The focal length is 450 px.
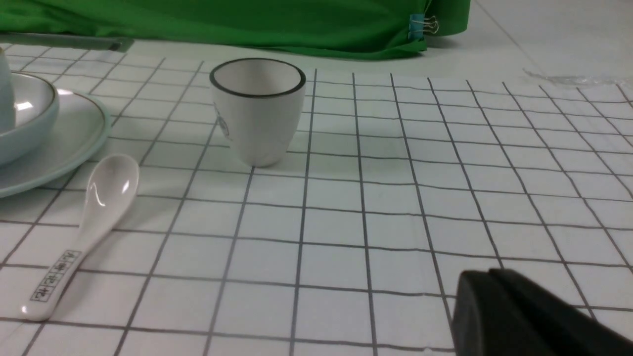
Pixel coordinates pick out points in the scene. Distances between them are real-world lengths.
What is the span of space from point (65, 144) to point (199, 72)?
0.649ft

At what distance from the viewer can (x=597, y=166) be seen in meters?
0.44

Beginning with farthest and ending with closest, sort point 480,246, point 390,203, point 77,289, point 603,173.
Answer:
point 603,173 > point 390,203 > point 480,246 > point 77,289

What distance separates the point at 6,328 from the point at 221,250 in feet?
0.42

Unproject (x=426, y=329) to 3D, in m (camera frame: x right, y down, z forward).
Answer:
(0.061, 0.087, 0.273)

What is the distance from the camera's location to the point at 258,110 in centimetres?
34.3

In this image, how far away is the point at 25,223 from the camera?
321 millimetres

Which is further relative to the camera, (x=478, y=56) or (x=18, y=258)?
(x=478, y=56)

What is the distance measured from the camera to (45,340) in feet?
0.82

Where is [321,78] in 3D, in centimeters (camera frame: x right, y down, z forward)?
(-0.5, -13.4, 55.9)

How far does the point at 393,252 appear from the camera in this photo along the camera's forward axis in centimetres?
32.4

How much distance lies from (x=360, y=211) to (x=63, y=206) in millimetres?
226

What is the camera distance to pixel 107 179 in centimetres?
33.9

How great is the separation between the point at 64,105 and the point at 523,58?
1.978 ft

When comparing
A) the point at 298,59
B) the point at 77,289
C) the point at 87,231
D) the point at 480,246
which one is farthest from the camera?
the point at 298,59

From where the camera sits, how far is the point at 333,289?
0.962 feet

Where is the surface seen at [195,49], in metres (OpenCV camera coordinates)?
(-0.175, -0.184, 0.605)

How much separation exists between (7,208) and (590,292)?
1.377ft

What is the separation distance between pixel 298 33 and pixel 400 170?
12.19 inches

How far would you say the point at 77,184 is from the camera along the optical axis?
361 mm

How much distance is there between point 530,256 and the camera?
330 mm

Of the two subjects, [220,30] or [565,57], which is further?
[565,57]

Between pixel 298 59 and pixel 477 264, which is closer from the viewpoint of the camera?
pixel 477 264
